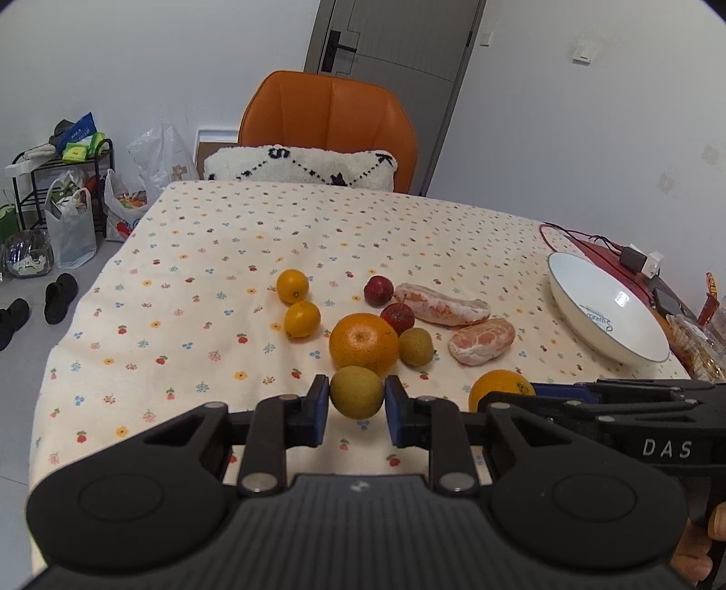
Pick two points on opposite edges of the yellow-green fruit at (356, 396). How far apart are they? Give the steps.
Actual size: about 2.3 cm
Edge pixels: (356, 366), (356, 420)
Apparent size = 420 - 366 = 54 px
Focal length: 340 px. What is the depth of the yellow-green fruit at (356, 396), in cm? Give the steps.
Distance from the camera = focal length * actual size / apparent size = 340 * 2.3 / 54 = 14.5 cm
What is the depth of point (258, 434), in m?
0.079
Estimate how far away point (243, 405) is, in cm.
17.6
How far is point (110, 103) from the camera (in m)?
1.153
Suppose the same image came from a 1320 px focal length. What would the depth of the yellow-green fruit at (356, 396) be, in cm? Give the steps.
Distance from the camera = focal length * actual size / apparent size = 1320 * 2.3 / 54 = 56.2 cm
